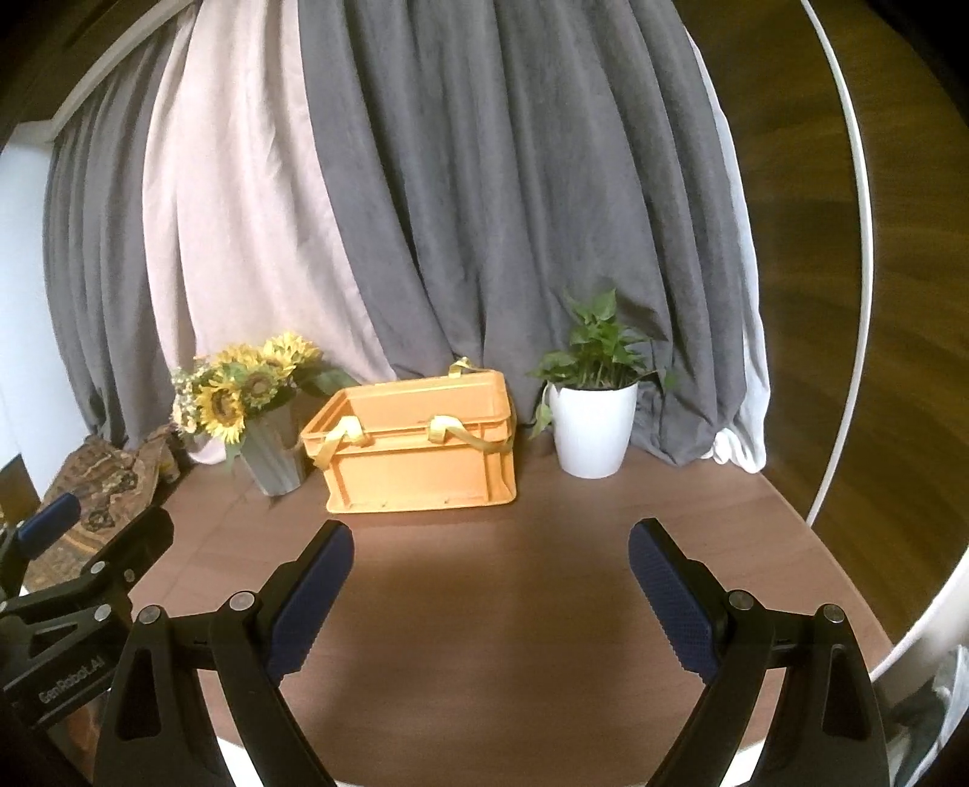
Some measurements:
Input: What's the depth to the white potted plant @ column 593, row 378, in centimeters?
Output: 51.9 centimeters
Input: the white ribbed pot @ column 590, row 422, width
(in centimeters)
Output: 11.8 centimeters
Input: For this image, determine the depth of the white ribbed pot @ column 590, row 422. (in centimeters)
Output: 51.1 centimeters
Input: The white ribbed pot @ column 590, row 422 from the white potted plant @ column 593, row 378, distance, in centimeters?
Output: 6.3 centimeters
